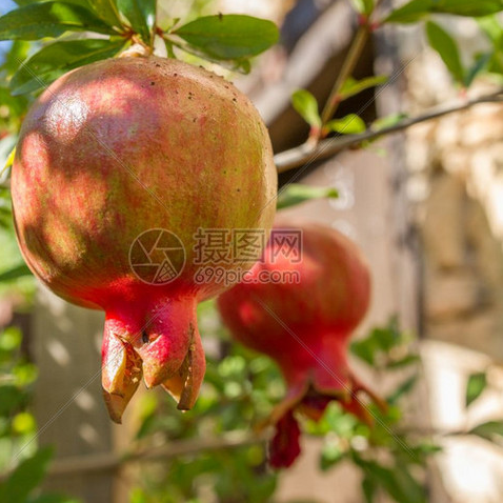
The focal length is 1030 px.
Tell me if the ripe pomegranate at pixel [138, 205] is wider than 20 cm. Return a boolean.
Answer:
false
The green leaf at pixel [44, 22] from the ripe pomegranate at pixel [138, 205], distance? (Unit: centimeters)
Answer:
9.9 cm
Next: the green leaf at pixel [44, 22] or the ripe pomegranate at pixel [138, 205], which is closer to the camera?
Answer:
the ripe pomegranate
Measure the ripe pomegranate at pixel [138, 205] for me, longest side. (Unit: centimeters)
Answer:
11.0 cm
